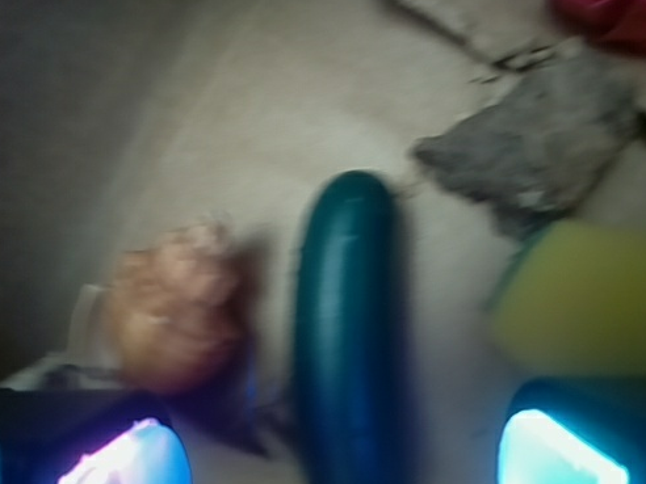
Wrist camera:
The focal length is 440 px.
Farther one, the spot at (214, 297) or the spot at (124, 105)? Tell me briefly.
=> The spot at (124, 105) is further.
Give me the range from the camera to the spot at (374, 214). Tell me briefly.
=> I'd estimate 85mm.
Say the depth of the spot at (489, 37). Tell me briefly.
=> Somewhere near 100mm.
what depth is the spot at (347, 362) at
Tell me briefly.
=> The camera is 79mm from the spot at (347, 362).
i need the depth for the spot at (173, 291)
Tell me briefly.
=> The camera is 84mm from the spot at (173, 291).
